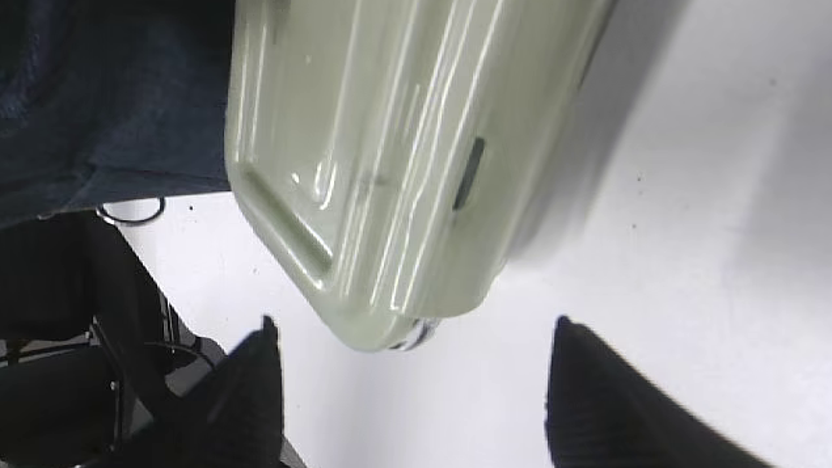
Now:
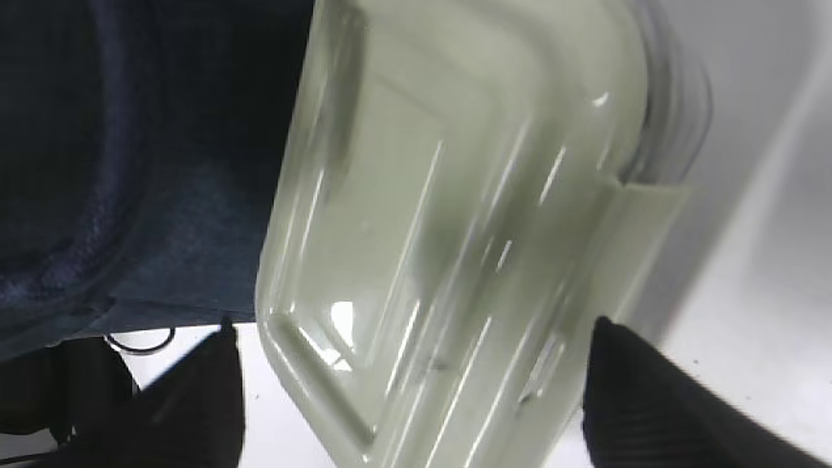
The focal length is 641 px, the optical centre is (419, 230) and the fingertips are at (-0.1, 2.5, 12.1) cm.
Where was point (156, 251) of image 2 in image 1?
[127, 113]
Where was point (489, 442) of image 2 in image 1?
[432, 250]
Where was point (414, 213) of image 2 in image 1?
[350, 35]
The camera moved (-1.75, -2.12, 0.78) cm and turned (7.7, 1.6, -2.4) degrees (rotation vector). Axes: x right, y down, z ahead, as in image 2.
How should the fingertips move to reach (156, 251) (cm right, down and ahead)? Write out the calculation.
In image 1: (127, 113)
Lens distortion: small
Without the rotation = (127, 113) rotated by (-7.7, -1.6, 2.4) degrees = (114, 187)
Parallax in y = 187 − 251 = -64 px
Pixels from centre = 187 − 230 = -43 px
Depth = (focal length × move down − pixels from centre × move ahead) ÷ parallax = (641 × (-2.12) − (-43) × 0.78) ÷ (-64) = (-1358.92 − (-33.54)) ÷ (-64) = -1325.38 ÷ (-64) = 20.7 cm
Right of the camera = (x − centre x) × depth ÷ focal length = (156 − 419) × 20.7 ÷ 641 = -8.5 cm
Down from the camera = (y − centre y) × depth ÷ focal length = (251 − 230) × 20.7 ÷ 641 = 0.7 cm
From the fingertips = (right, down, depth) − fingertips = (-8.5, 0.7, 20.7) − (-0.1, 2.5, 12.1) = (-8.4, -1.8, 8.6) cm
If I closed now, would that point be between the fingertips? no
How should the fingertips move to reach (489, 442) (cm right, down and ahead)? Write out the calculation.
In image 1: (432, 250)
Lens distortion: small
Without the rotation = (432, 250) rotated by (-7.7, -1.6, 2.4) degrees = (411, 337)
Parallax in y = 337 − 442 = -105 px
Pixels from centre = 337 − 230 = 107 px
Depth = (focal length × move down − pixels from centre × move ahead) ÷ parallax = (641 × (-2.12) − 107 × 0.78) ÷ (-105) = (-1358.92 − 83.46) ÷ (-105) = -1442.38 ÷ (-105) = 13.7 cm
Right of the camera = (x − centre x) × depth ÷ focal length = (489 − 419) × 13.7 ÷ 641 = 1.5 cm
Down from the camera = (y − centre y) × depth ÷ focal length = (442 − 230) × 13.7 ÷ 641 = 4.5 cm
From the fingertips = (right, down, depth) − fingertips = (1.5, 4.5, 13.7) − (-0.1, 2.5, 12.1) = (1.6, 2.0, 1.6) cm
If I closed now, would that point be between the fingertips? no
